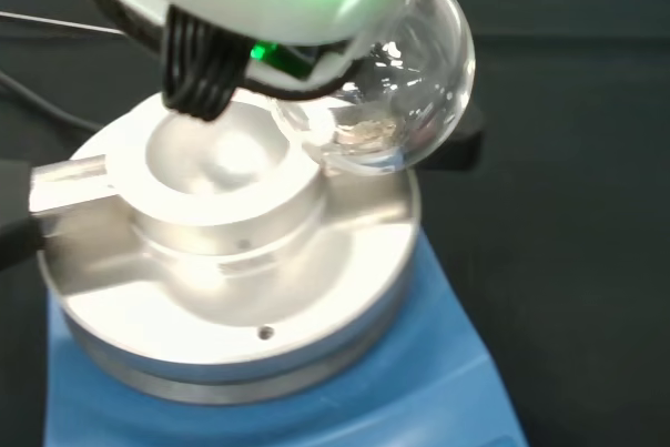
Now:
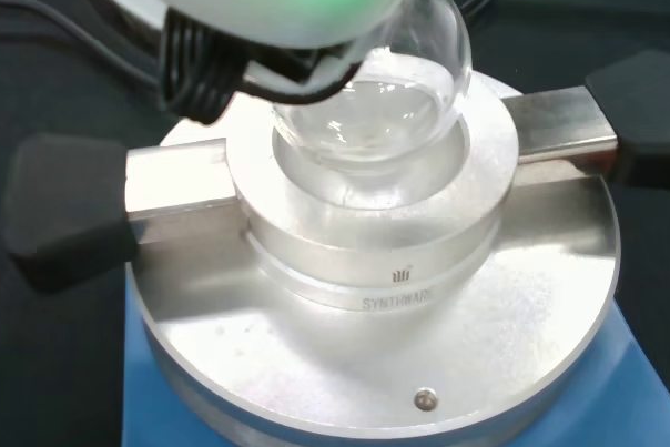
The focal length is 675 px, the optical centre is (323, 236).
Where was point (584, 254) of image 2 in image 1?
[390, 222]
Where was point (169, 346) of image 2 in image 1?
[74, 314]
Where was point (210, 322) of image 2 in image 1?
[104, 293]
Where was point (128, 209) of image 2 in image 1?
[32, 209]
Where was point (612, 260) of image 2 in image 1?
[410, 223]
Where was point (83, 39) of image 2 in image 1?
[14, 93]
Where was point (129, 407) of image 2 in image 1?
[50, 373]
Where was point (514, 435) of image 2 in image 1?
[349, 362]
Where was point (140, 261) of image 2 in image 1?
[50, 253]
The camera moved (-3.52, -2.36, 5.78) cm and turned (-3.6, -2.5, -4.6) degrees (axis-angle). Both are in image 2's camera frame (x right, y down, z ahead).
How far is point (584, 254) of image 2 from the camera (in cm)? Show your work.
In image 1: (390, 222)
Lens distortion: small
Corrected for the turn = (390, 222) rotated by (3.6, 2.5, 4.6) degrees = (423, 186)
Shift in x = 423 − 584 = -161 px
Pixels from centre = 423 − 323 = 100 px
Depth = (focal length × move right − pixels from centre × move ahead) ÷ shift = (675 × (-3.52) − 100 × 5.78) ÷ (-161) = (-2376 − 578) ÷ (-161) = -2954 ÷ (-161) = 18.3 cm
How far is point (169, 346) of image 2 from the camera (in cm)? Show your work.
In image 1: (74, 314)
Lens distortion: small
Corrected for the turn = (74, 314) rotated by (3.6, 2.5, 4.6) degrees = (104, 252)
Shift in y = 252 − 346 = -94 px
Pixels from centre = 252 − 236 = 16 px
Depth = (focal length × move down − pixels from centre × move ahead) ÷ shift = (675 × (-2.36) − 16 × 5.78) ÷ (-94) = (-1593 − 92.48) ÷ (-94) = -1685.48 ÷ (-94) = 17.9 cm
